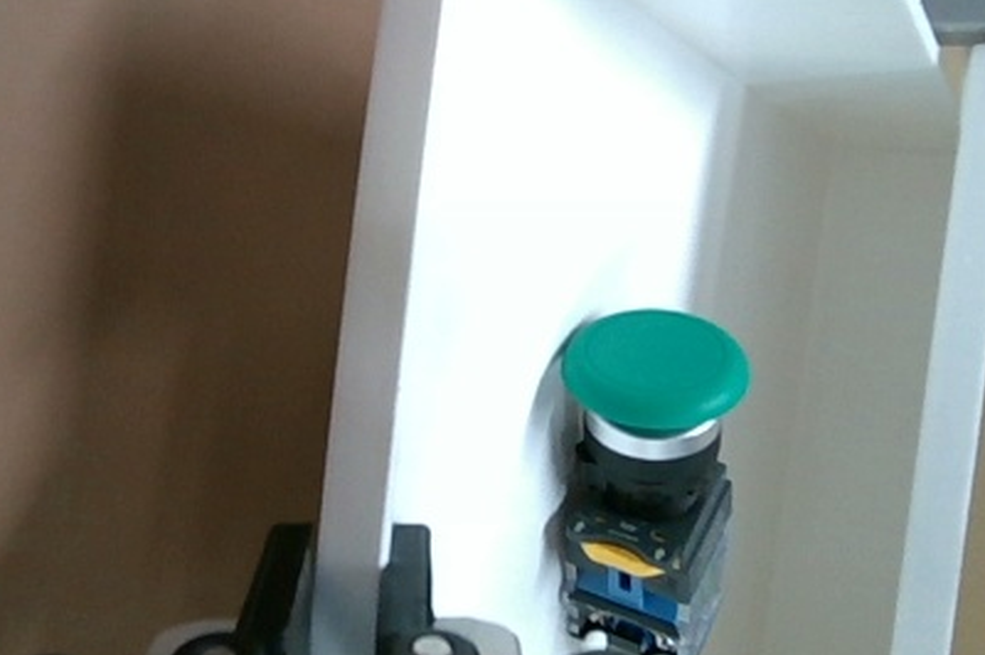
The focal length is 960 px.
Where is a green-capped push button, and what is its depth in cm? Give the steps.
Position in the image: (656, 370)
Edges: (562, 371), (749, 371)
Size in pixels = 749 − 562 = 187 px
Actual size ≈ 4.2 cm
Depth = focal length × actual size ÷ size in pixels = 960 × 4.2 ÷ 187 = 21.6 cm
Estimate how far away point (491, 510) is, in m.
0.211
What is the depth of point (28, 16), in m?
0.175
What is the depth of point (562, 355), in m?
0.230
